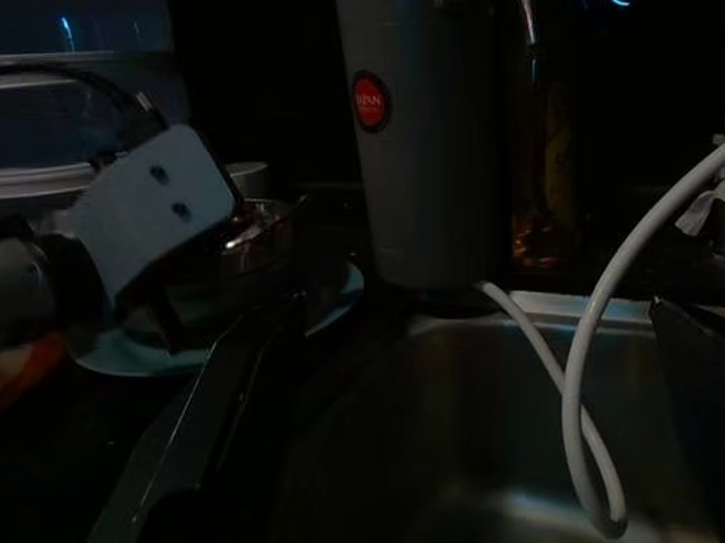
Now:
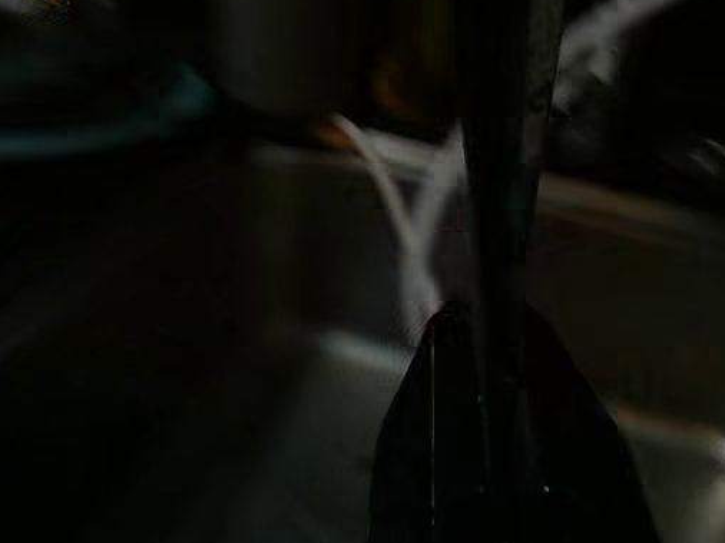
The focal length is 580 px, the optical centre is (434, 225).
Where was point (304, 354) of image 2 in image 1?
[482, 516]
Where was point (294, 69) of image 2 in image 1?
[436, 248]
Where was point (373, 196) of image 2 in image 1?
[524, 351]
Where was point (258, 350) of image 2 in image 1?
[437, 515]
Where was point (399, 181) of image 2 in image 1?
[542, 331]
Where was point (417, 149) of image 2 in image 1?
[557, 301]
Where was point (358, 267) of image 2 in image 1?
[521, 421]
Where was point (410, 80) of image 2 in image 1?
[541, 237]
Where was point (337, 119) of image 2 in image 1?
[483, 286]
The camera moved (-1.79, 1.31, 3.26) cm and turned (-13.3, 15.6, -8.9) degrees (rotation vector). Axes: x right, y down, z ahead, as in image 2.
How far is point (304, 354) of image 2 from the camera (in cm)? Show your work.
In image 1: (482, 516)
Lens distortion: small
With the camera's turn undone = (482, 516) rotated by (13.3, -15.6, 8.9) degrees = (292, 359)
Disparity in x = 292 - 304 = -12 px
Pixels from centre = 292 - 434 = -142 px
Depth = (focal length · move right - pixels from centre · move ahead) / disparity = (580 · (-1.79) - (-142) · 3.26) / (-12) = (-1038.2 - (-462.92)) / (-12) = -575.28 / (-12) = 47.9 cm
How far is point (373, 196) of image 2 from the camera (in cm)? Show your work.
In image 1: (524, 351)
Lens distortion: small
With the camera's turn undone = (524, 351) rotated by (13.3, -15.6, 8.9) degrees = (355, 214)
Disparity in x = 355 - 373 = -18 px
Pixels from centre = 355 - 434 = -79 px
Depth = (focal length · move right - pixels from centre · move ahead) / disparity = (580 · (-1.79) - (-79) · 3.26) / (-18) = (-1038.2 - (-257.54)) / (-18) = -780.66 / (-18) = 43.4 cm
